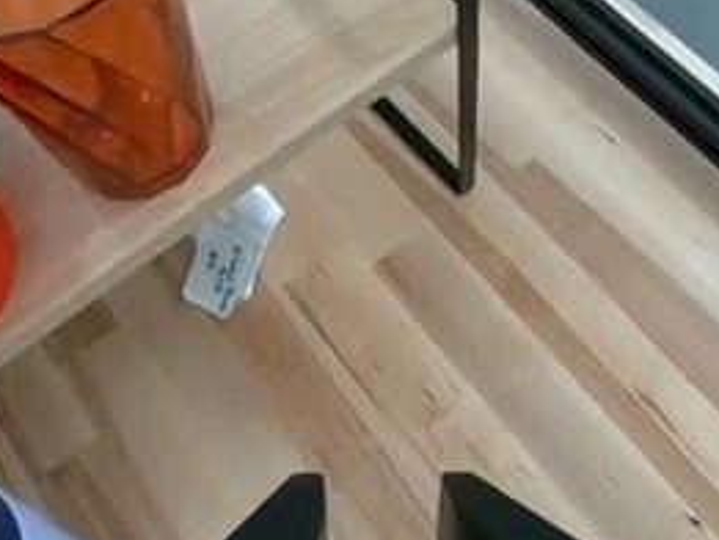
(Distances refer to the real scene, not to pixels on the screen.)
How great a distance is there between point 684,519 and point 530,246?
16.5 cm

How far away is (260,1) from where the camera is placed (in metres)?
0.411

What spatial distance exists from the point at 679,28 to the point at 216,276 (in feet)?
4.437

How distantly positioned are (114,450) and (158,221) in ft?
0.562

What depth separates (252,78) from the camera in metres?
0.392

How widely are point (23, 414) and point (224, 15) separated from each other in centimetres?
24.9

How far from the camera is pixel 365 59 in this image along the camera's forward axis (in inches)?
15.34

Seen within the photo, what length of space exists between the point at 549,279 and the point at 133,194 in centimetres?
23.8

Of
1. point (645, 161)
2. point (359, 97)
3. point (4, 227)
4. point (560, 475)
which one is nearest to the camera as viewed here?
point (4, 227)

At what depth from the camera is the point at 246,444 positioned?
47.2 cm

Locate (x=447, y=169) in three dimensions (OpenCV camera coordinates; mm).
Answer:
(50, -57, 528)

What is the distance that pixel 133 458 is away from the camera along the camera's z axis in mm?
475

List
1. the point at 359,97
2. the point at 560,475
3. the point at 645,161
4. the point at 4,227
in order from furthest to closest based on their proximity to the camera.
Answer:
the point at 645,161, the point at 560,475, the point at 359,97, the point at 4,227

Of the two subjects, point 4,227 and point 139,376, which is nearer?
point 4,227

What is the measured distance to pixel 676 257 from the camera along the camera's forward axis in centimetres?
49.4

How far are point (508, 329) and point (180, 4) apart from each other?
253 mm

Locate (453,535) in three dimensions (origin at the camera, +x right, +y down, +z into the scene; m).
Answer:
(0.010, 0.029, 0.096)

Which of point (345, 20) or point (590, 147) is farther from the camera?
point (590, 147)

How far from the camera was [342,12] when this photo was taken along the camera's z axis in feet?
1.321

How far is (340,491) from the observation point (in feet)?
1.493

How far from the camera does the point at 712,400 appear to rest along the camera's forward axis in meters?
0.457

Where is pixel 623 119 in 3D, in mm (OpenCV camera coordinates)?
(151, -85, 535)

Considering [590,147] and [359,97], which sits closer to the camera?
[359,97]
